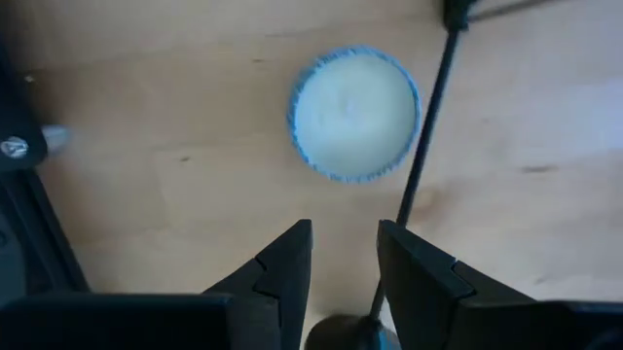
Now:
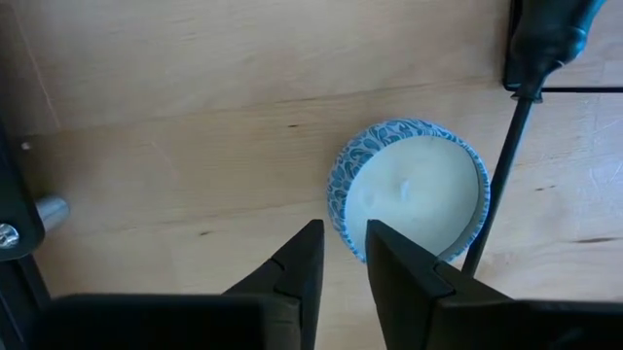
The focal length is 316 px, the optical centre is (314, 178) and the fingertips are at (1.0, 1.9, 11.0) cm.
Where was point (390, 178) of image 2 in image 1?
[337, 98]
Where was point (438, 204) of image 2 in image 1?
[382, 123]
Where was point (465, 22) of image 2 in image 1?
out of view
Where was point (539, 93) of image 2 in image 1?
[465, 21]
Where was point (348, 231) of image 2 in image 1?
[301, 145]
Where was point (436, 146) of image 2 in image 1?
[373, 65]
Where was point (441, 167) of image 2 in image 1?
[381, 87]
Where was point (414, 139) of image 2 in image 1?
[351, 58]
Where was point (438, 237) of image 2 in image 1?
[382, 152]
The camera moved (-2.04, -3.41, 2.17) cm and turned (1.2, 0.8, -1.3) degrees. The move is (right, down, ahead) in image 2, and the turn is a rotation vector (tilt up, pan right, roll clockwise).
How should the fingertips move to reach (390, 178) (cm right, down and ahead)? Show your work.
Same point in image 1: (337, 98)
Lens distortion: small
Without the rotation = (337, 98) rotated by (-1.2, -0.8, 1.3) degrees = (334, 106)
Parallax in y = 106 - 178 = -72 px
Pixels from centre = 106 - 178 = -72 px
Depth = (focal length * move down - pixels from centre * move ahead) / parallax = (316 * (-3.41) - (-72) * 2.17) / (-72) = (-1077.56 - (-156.24)) / (-72) = -921.32 / (-72) = 12.8 cm
Right of the camera = (x - centre x) * depth / focal length = (390 - 314) * 12.8 / 316 = 3.1 cm
Down from the camera = (y - centre y) * depth / focal length = (178 - 178) * 12.8 / 316 = 0.0 cm
From the fingertips = (right, down, depth) - fingertips = (3.1, 0.0, 12.8) - (1.0, 1.9, 11.0) = (2.1, -1.9, 1.8) cm
Between the fingers? no
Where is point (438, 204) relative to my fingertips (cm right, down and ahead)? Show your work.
Same point in image 1: (382, 123)
Lens distortion: small
Without the rotation = (382, 123) rotated by (-1.2, -0.8, 1.3) degrees = (378, 131)
Parallax in y = 131 - 204 = -73 px
Pixels from centre = 131 - 178 = -47 px
Depth = (focal length * move down - pixels from centre * move ahead) / parallax = (316 * (-3.41) - (-47) * 2.17) / (-73) = (-1077.56 - (-101.99)) / (-73) = -975.57 / (-73) = 13.4 cm
Right of the camera = (x - centre x) * depth / focal length = (438 - 314) * 13.4 / 316 = 5.3 cm
Down from the camera = (y - centre y) * depth / focal length = (204 - 178) * 13.4 / 316 = 1.1 cm
From the fingertips = (right, down, depth) - fingertips = (5.3, 1.1, 13.4) - (1.0, 1.9, 11.0) = (4.3, -0.8, 2.4) cm
Between the fingers? no
